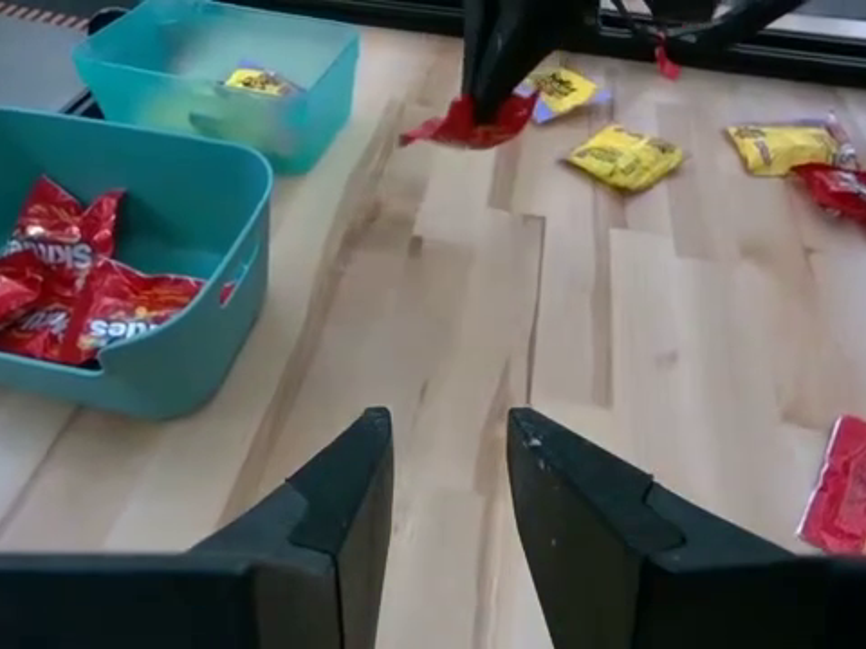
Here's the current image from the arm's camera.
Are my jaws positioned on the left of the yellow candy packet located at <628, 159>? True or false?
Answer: True
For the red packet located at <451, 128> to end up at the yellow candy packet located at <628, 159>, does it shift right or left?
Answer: right
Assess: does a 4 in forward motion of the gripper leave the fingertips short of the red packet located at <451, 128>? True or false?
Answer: True
